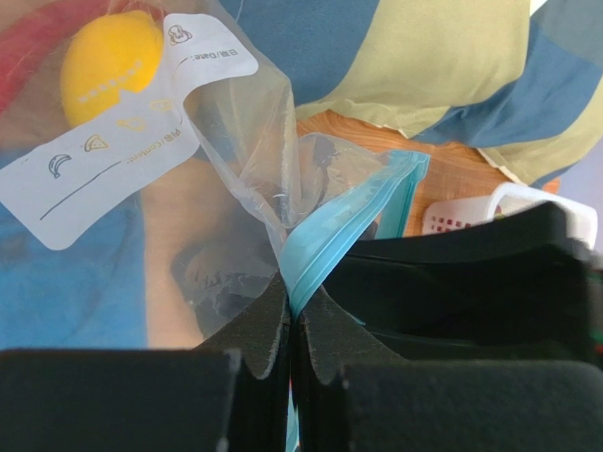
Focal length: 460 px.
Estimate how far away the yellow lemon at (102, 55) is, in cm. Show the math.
Physical size ≈ 4.3 cm
Edges: (85, 25), (121, 89)
Apparent size = √((121 − 85)² + (89 − 25)²) = 73 px
Depth = focal length × physical size / apparent size = 460 × 4.3 / 73 = 27.1 cm
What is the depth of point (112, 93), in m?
0.258
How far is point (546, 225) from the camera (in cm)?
15.9
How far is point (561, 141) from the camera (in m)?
0.551
